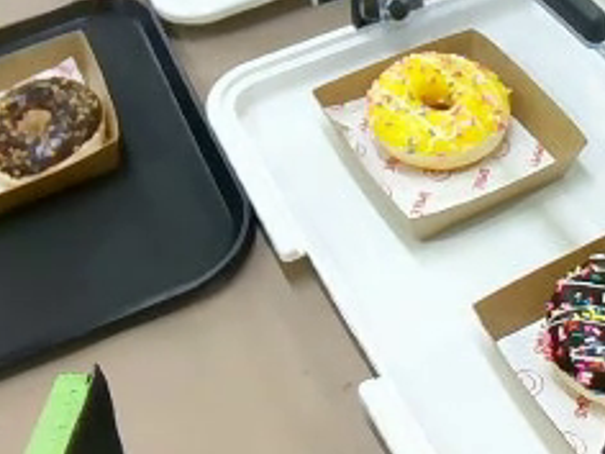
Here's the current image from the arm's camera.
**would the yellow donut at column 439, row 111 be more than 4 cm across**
Yes

